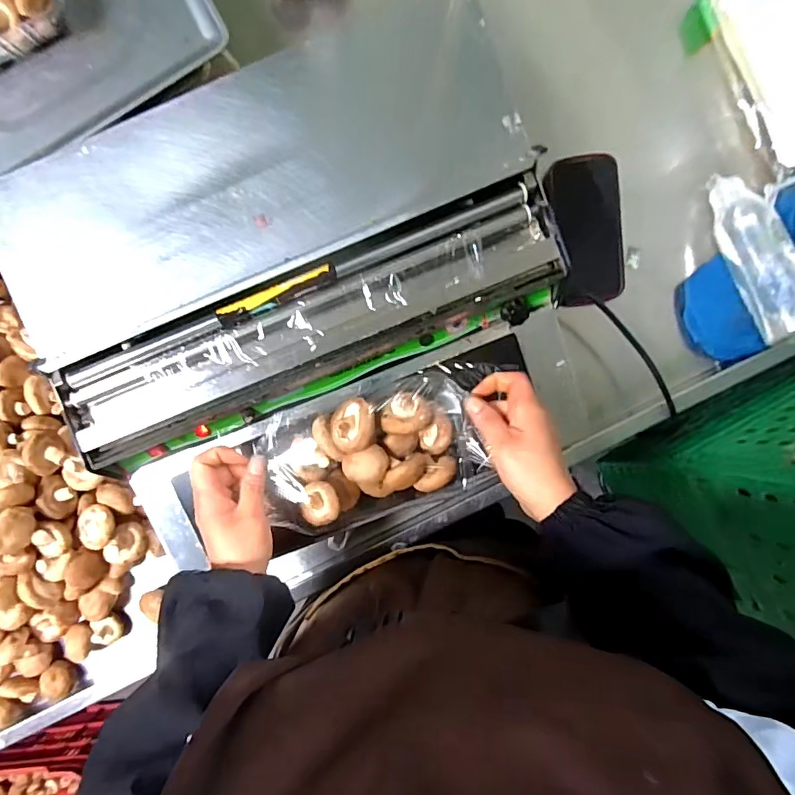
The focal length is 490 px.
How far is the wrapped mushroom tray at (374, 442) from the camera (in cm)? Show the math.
Endpoints: (256, 452), (498, 368)
Real span ≈ 24.4 cm
Apparent span = √((498 − 256)² + (452 − 368)²) = 256 px
Distance = focal length × real span / apparent span = 490 × 24.4 / 256 = 46.7 cm
